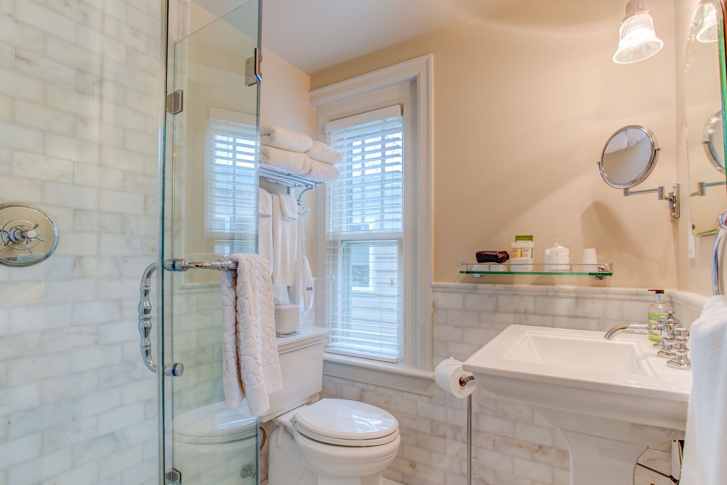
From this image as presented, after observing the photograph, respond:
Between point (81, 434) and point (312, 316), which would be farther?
point (312, 316)

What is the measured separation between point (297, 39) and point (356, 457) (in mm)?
2171

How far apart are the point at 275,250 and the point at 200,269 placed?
2.67ft

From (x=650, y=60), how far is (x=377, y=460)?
6.63ft

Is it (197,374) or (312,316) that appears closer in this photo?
(197,374)

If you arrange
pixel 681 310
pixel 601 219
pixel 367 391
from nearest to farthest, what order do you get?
pixel 681 310
pixel 601 219
pixel 367 391

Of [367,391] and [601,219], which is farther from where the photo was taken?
[367,391]

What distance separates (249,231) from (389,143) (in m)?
1.23

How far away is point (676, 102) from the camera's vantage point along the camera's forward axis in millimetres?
1511

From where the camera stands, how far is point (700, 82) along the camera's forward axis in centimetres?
106

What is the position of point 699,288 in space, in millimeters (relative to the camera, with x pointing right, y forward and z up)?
(1074, 1188, -148)

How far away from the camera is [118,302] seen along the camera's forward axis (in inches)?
55.4

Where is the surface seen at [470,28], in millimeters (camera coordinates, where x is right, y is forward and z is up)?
(573, 1987, 1144)

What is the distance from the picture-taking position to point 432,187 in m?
2.06

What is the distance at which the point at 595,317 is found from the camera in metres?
1.63

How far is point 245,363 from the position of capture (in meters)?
1.17

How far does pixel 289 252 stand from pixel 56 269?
3.44ft

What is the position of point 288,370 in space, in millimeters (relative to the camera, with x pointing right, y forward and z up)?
(-383, 1891, -653)

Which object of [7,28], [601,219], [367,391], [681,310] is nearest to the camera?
[7,28]

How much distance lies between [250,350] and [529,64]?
5.96 ft

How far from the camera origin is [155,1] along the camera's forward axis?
1.53 metres

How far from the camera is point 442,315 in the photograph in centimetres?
201

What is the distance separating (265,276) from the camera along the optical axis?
51.2 inches
